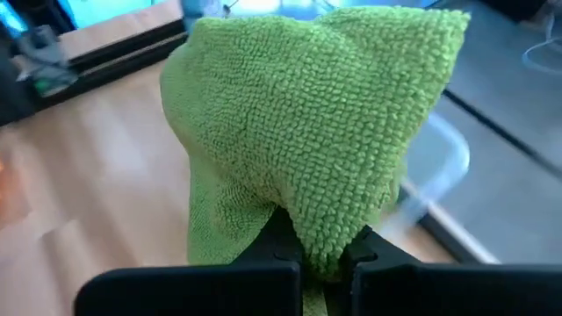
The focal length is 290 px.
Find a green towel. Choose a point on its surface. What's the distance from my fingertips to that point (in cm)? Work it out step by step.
Where the fingertips would meet: at (314, 207), depth ≈ 10.9 cm
Green towel: at (299, 99), depth ≈ 8.2 cm
Forward = object depth - fingertip depth = 8.2 - 10.9 = -2.7 cm
Right of the fingertips ≈ -0.7 cm
Down from the fingertips ≈ -3.5 cm
Distance = √(forward² + right² + down²) = √((-2.7)² + (-0.7)² + (-3.5)²) = 4.5 cm
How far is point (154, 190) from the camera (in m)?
0.400
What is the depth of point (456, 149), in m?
0.276
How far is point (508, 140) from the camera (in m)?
1.594
